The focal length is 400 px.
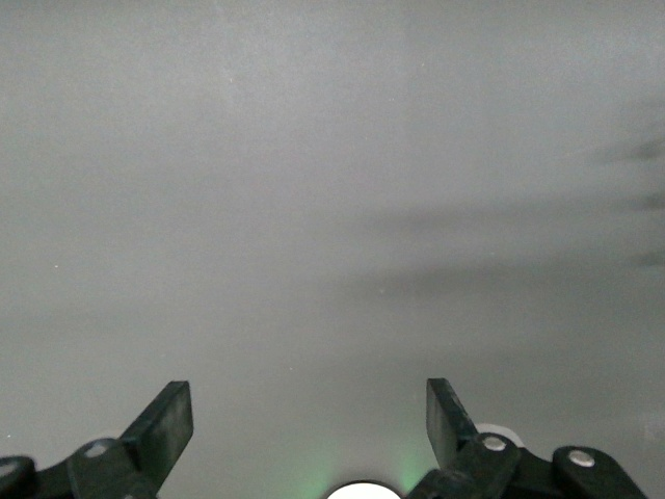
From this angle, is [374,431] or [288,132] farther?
[374,431]

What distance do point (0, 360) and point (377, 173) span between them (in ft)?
2.078

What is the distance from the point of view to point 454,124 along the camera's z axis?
0.491 metres

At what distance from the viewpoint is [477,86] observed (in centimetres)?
47.7

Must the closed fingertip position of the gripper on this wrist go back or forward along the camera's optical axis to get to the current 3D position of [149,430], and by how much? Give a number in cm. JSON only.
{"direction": "back", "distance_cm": 4.8}

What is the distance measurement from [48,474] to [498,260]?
0.531 metres

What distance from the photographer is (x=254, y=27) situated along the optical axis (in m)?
0.465

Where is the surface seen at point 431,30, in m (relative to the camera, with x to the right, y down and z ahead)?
(0.111, -0.257, 0.461)

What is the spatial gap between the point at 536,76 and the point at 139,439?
20.96 inches

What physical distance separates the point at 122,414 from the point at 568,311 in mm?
696

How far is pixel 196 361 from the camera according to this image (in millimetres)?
604

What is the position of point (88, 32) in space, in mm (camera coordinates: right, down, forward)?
(-292, -261, 472)

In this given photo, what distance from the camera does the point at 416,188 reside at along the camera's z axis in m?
0.516

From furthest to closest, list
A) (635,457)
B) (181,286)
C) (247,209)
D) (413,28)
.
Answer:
(635,457) > (181,286) > (247,209) > (413,28)

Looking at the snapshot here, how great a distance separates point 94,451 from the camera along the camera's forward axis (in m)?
0.103

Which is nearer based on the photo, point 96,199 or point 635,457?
point 96,199

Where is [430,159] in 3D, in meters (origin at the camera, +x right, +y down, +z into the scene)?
(0.119, -0.118, 0.505)

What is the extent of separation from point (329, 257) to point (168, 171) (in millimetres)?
238

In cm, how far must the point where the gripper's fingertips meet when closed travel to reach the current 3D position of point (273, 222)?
39.2

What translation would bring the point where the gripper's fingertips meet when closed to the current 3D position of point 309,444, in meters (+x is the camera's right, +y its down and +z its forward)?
(-0.033, 0.245, 0.482)

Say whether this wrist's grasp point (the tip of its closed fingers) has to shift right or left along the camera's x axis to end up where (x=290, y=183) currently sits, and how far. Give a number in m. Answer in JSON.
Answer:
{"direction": "left", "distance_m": 0.048}

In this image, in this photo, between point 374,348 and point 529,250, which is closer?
point 529,250

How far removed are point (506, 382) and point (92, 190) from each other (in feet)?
2.111

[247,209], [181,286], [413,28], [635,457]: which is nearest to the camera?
[413,28]

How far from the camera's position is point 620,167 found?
502 mm

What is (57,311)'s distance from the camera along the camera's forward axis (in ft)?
1.916

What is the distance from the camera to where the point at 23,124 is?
1.656 ft
